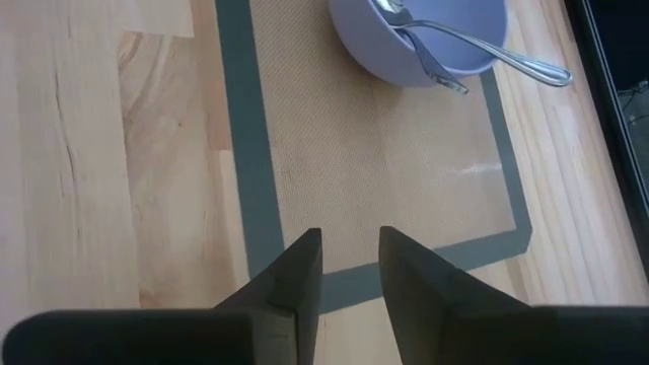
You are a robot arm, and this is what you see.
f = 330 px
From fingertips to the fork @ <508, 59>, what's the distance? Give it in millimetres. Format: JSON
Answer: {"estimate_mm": 203}
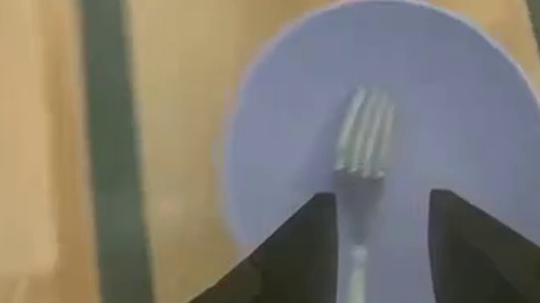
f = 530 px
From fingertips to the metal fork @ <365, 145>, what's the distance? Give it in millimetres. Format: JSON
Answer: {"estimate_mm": 169}
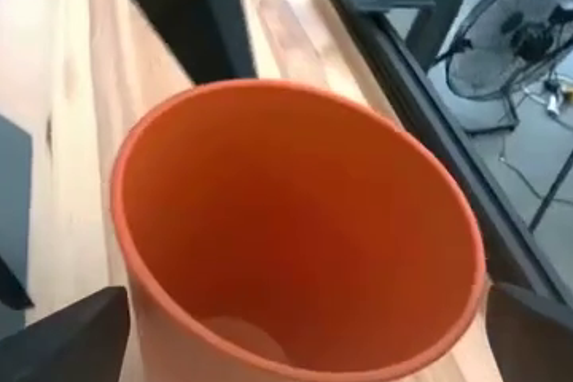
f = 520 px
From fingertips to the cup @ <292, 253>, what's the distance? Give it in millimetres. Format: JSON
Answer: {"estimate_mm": 54}
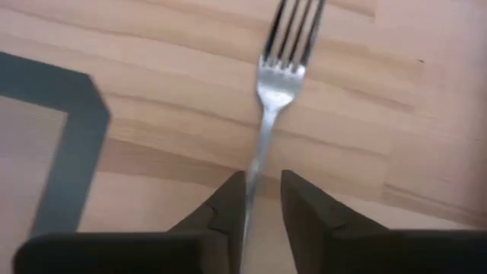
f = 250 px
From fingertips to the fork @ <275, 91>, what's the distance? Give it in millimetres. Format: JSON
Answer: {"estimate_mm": 62}
